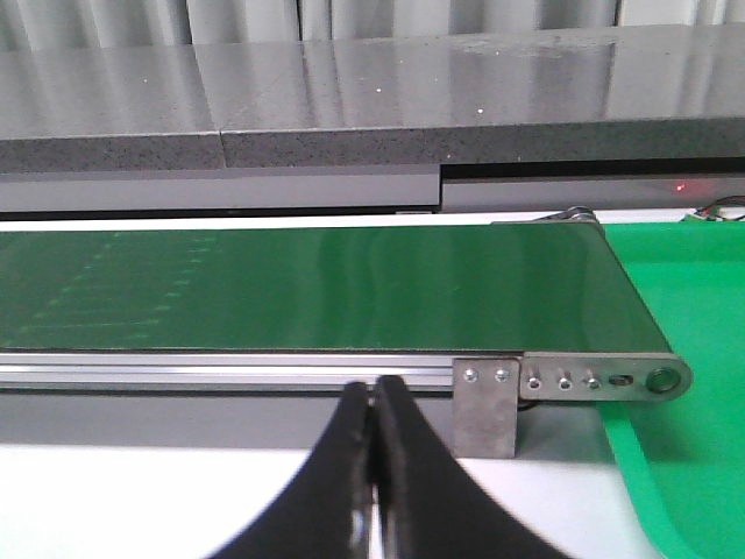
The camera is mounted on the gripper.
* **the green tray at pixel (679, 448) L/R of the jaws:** right
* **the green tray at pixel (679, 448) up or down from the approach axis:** down
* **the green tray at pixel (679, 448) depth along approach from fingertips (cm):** 16.3
